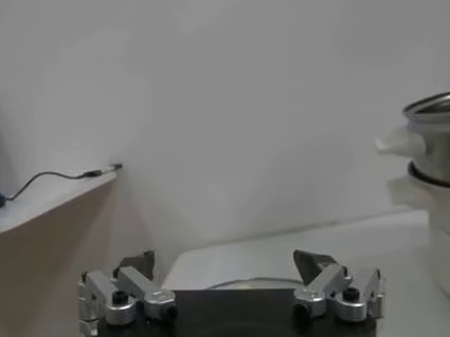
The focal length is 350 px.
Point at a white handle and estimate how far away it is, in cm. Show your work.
Position in the image: (401, 143)
Edge pixels: (376, 138), (424, 144)
Size in pixels = sqrt((424 - 376)^2 + (144 - 138)^2) = 48 px
True size ≈ 4.9 cm
Depth = focal length * true size / size in pixels = 350 * 4.9 / 48 = 35.7 cm
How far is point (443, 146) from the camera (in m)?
0.33
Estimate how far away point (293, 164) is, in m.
0.68
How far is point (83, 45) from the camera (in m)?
0.72
